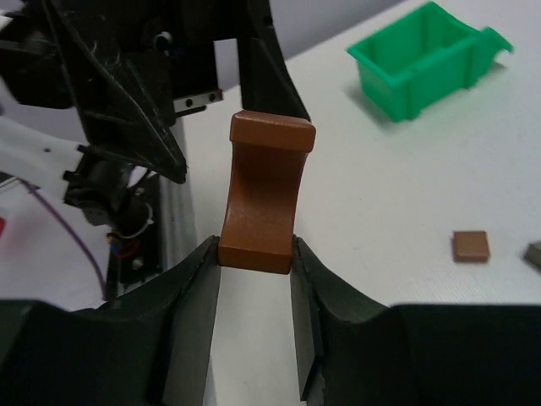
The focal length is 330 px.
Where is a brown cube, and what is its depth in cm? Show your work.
Position in the image: (470, 244)
Edge pixels: (471, 231), (471, 261)
Size in the image = 261 - 231 = 30 px
Actual size ≈ 3.2 cm
Distance = focal length · actual size / size in the image = 330 · 3.2 / 30 = 35.2 cm
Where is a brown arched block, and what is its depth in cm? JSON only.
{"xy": [273, 144], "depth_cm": 11.6}
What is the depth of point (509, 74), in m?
0.453
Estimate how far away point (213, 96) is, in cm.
25.5
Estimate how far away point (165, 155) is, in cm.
16.7
